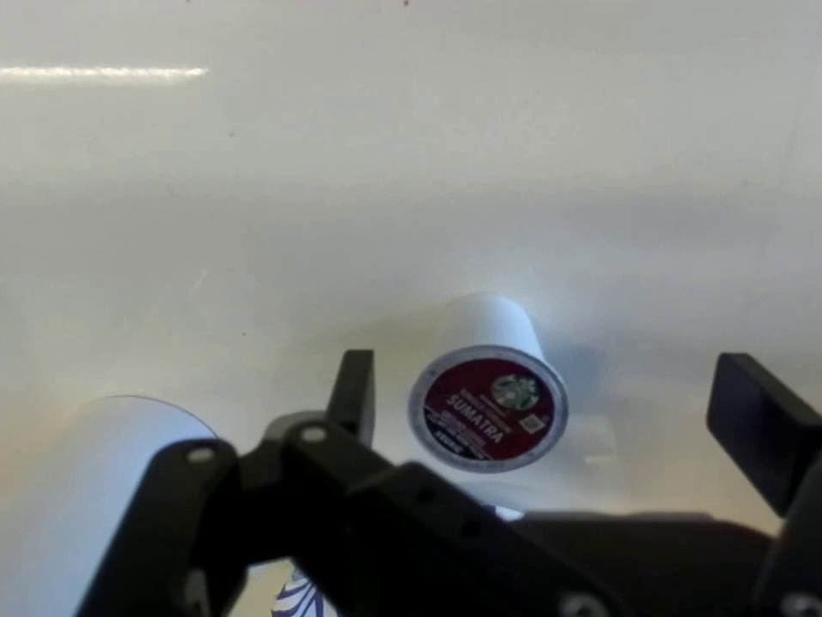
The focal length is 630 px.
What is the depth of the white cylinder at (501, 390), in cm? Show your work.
Physical size ≈ 4.5 cm
Edge pixels: (430, 362), (566, 417)
Size in pixels = sqrt((566 - 430)^2 + (417 - 362)^2) = 147 px
Depth = focal length * physical size / size in pixels = 630 * 4.5 / 147 = 19.3 cm
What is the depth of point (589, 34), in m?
0.183
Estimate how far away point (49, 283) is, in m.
0.233
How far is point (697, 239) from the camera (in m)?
0.211
